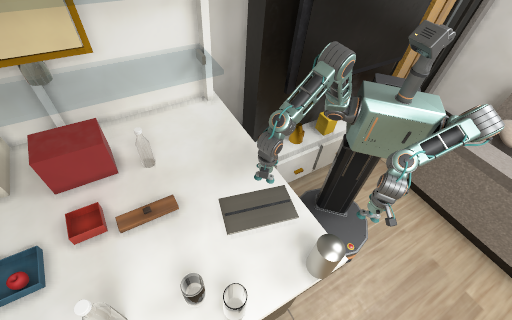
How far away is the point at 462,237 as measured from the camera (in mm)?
2214

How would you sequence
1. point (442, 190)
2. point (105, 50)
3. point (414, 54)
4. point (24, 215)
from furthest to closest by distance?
point (414, 54) > point (442, 190) > point (105, 50) > point (24, 215)

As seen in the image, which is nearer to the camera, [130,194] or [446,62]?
[130,194]

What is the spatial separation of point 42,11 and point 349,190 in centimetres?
174.8

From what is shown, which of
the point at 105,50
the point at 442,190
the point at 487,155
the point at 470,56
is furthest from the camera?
the point at 470,56

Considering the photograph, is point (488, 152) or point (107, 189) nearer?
point (107, 189)

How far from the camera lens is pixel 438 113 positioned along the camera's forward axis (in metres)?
1.057

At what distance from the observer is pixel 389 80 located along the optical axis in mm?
1222

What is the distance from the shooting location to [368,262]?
2.012m

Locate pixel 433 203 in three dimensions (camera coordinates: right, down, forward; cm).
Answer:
(157.9, 38.7, 236.6)

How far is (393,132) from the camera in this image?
44.44 inches

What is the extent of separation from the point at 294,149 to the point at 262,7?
1048mm

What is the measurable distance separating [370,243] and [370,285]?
33.0cm

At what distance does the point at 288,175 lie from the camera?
226.7 cm

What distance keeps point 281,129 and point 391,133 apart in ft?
1.930

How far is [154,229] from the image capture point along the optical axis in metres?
1.077

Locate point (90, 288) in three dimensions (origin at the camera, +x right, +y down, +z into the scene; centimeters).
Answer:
(-57.1, 44.3, 91.7)

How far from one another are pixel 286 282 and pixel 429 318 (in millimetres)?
1462

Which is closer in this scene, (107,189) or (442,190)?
(107,189)

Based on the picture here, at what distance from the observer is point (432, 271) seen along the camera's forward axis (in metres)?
2.002

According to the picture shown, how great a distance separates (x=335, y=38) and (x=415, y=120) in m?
0.802

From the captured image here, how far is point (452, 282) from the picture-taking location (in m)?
1.958

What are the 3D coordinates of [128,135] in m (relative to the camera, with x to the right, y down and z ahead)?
(-0.679, -0.130, 1.416)
